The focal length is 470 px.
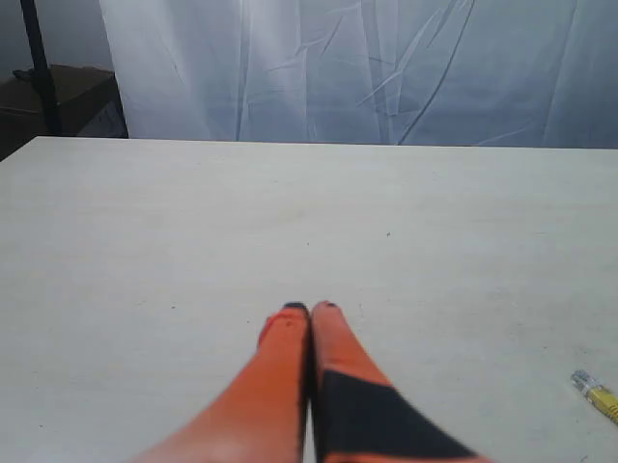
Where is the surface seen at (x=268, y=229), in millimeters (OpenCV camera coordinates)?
(-41, 20, 502)

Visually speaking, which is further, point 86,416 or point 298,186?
point 298,186

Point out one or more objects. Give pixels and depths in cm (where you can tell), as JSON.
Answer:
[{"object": "brown box", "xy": [59, 96], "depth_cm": 85.3}, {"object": "cable plug", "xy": [590, 390]}]

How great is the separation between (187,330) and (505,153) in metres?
0.512

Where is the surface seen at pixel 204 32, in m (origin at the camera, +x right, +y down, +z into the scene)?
(-0.162, -0.279, 0.749)

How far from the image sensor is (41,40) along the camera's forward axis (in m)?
0.749

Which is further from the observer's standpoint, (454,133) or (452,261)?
(454,133)

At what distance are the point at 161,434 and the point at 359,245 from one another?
25.2cm

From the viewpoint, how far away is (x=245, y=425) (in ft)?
0.219

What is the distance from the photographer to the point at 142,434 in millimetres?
301

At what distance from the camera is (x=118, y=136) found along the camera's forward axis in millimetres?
988

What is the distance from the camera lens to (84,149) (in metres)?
0.671

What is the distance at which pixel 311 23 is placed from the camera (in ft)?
2.444

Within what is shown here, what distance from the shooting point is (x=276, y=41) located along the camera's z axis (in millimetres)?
759

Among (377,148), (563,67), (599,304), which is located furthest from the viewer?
(563,67)

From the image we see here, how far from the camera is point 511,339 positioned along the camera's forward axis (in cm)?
37.4

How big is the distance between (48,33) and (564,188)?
3.138 ft

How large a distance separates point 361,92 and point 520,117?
0.893 feet
